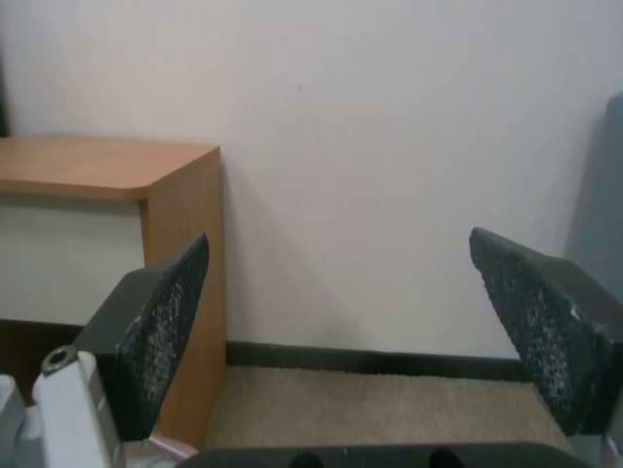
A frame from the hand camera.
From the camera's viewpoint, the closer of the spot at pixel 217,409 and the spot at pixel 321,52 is the spot at pixel 321,52.
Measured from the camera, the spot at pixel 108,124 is 0.702 m away.
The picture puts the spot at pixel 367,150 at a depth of 0.699 m.
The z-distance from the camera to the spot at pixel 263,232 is 0.775 m.
